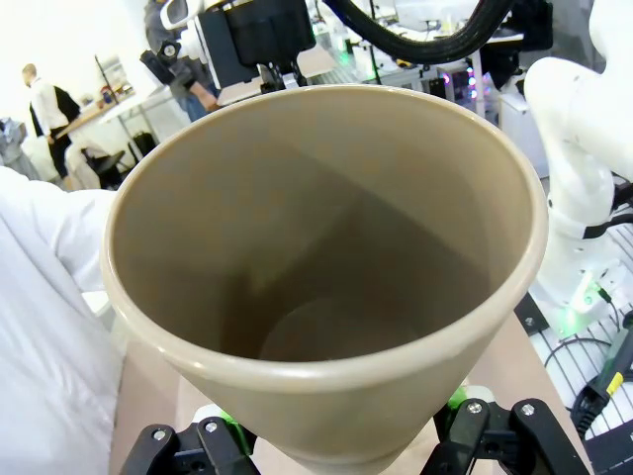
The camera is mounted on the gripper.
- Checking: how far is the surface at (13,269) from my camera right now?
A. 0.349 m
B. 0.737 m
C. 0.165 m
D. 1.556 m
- A
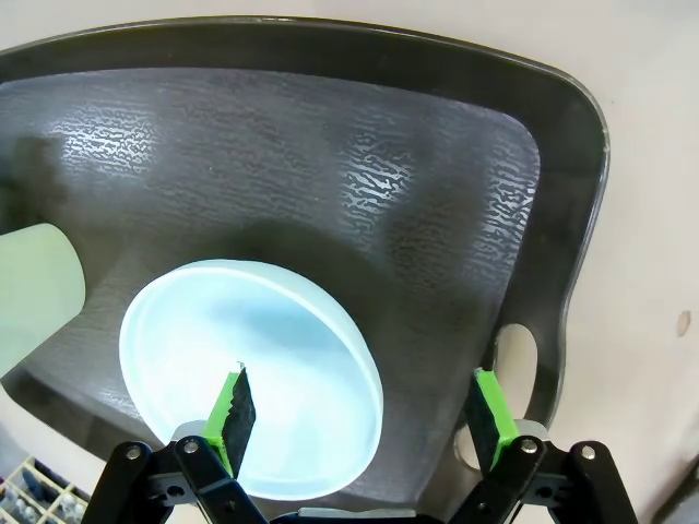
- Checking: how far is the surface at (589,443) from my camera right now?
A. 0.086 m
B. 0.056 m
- A
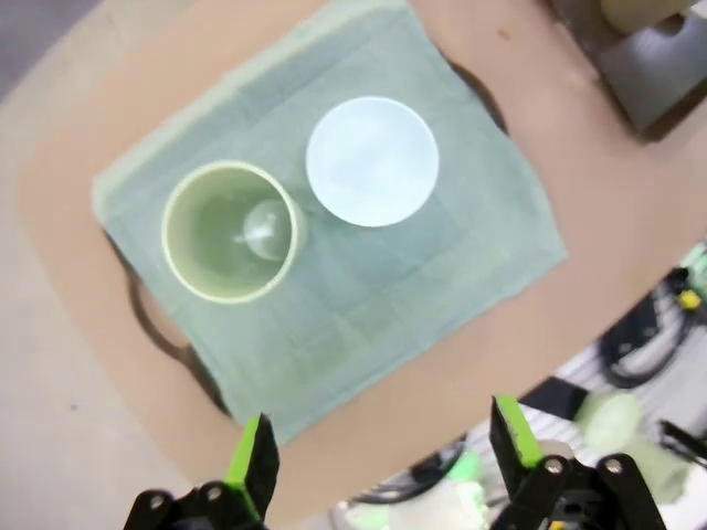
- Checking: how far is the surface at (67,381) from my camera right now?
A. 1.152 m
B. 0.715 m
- A
